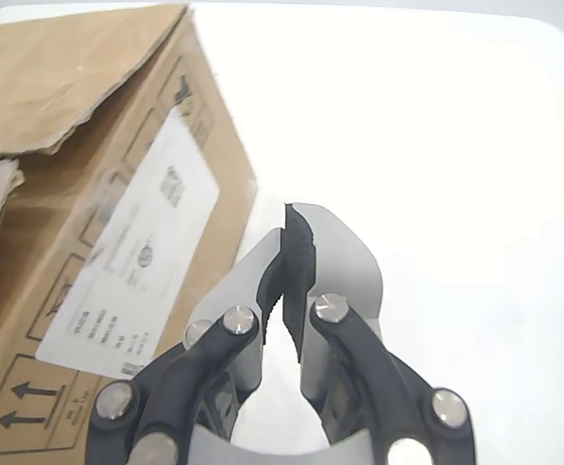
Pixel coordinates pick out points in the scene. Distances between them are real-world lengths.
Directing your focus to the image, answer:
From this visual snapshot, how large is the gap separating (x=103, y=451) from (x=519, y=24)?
0.500 m

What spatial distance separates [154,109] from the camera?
0.164 meters

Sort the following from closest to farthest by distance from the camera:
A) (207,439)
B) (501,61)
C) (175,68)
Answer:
(207,439)
(175,68)
(501,61)

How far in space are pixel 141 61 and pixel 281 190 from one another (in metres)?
0.177

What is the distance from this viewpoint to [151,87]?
0.523ft

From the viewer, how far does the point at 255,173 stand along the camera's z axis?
0.307 metres

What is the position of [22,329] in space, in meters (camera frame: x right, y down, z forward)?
(-0.090, 0.034, 0.115)

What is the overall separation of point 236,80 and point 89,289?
32.9cm

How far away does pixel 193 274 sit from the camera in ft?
0.727

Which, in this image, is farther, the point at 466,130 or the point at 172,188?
the point at 466,130

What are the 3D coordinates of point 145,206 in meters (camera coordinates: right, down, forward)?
(-0.069, -0.012, 0.169)

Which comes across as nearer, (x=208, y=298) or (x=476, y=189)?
(x=208, y=298)

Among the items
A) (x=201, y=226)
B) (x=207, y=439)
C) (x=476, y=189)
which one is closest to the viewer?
(x=207, y=439)

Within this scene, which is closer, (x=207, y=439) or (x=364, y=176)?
(x=207, y=439)

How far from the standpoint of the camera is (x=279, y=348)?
249 millimetres

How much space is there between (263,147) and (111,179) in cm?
21.3

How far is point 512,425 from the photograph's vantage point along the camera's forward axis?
0.197 m

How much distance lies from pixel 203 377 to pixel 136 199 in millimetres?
113

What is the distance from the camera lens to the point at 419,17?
389 millimetres

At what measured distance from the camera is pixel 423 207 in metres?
0.278

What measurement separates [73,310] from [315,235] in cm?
10.3

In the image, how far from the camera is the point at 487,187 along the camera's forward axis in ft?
0.901

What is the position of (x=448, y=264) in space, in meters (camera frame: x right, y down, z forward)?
(0.125, 0.025, 0.252)
